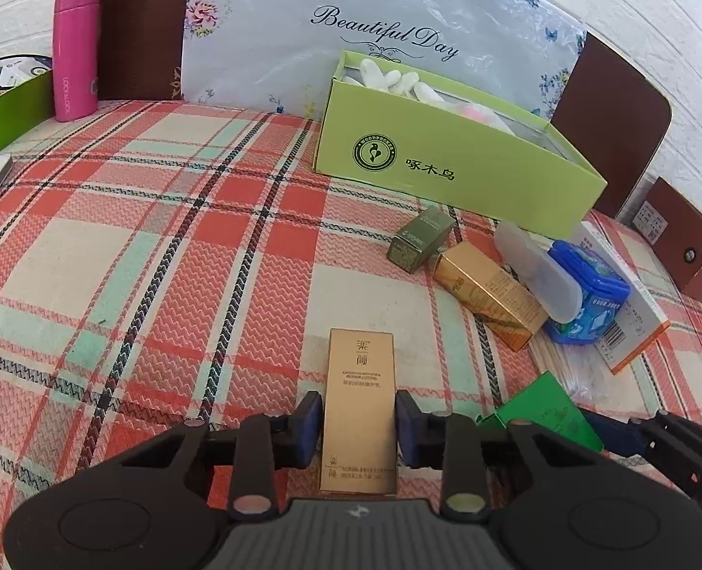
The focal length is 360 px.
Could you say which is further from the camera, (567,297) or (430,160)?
(430,160)

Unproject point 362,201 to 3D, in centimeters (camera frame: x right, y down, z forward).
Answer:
(1.0, -6.9, 29.3)

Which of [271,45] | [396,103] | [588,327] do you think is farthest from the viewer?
[271,45]

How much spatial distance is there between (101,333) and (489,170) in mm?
315

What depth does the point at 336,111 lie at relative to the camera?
265 millimetres

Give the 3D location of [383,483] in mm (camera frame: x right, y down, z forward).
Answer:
(11, 71, 115)

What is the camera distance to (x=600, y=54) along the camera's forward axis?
322 mm

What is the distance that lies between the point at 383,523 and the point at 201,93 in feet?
1.62

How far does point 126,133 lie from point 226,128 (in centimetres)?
11.0

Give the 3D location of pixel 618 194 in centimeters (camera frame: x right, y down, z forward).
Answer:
(43.6, -15.7, 46.3)

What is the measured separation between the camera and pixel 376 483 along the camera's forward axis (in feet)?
0.38

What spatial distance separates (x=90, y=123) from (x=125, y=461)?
421mm

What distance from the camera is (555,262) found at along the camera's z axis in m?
0.21

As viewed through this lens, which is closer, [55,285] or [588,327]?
[55,285]

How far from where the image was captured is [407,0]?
314 millimetres

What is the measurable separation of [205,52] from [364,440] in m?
0.46

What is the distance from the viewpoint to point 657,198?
0.44 m

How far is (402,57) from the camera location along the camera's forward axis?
1.200ft

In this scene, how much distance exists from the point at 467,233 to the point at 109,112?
0.43 metres

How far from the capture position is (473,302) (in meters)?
0.23

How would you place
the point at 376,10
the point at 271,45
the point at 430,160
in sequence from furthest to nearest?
the point at 271,45 → the point at 376,10 → the point at 430,160

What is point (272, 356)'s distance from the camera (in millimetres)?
179

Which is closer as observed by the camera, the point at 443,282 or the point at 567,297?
the point at 567,297
